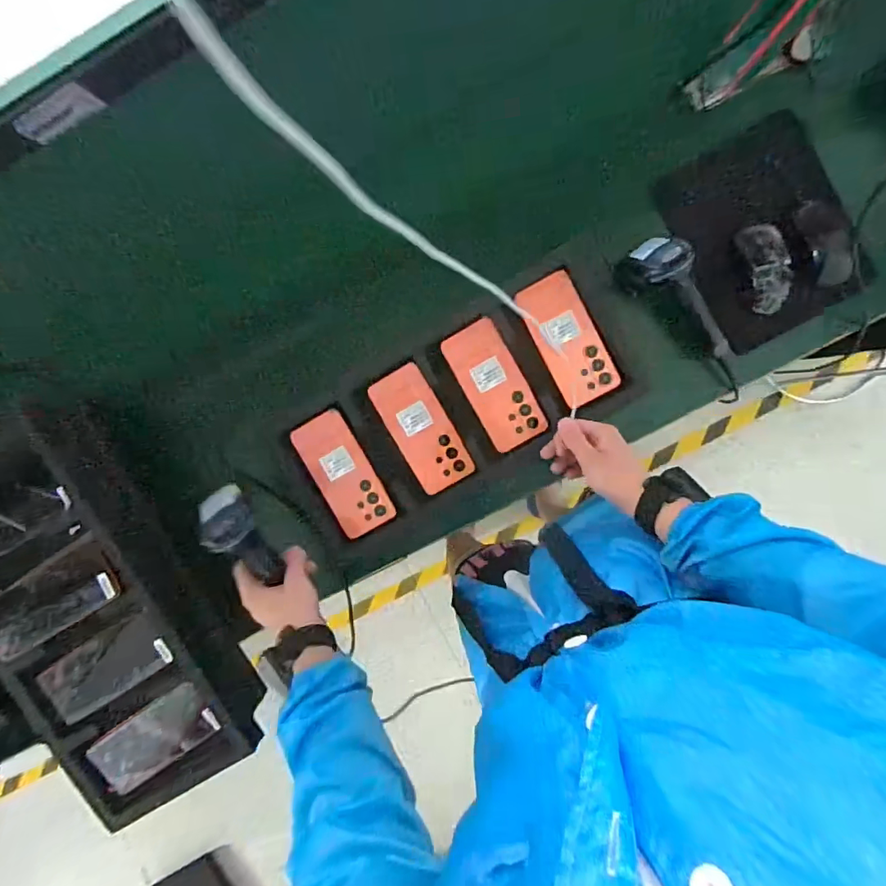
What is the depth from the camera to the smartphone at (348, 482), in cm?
67.5
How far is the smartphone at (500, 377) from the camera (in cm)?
65.9
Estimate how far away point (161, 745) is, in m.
0.62
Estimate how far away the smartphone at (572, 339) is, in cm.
65.1
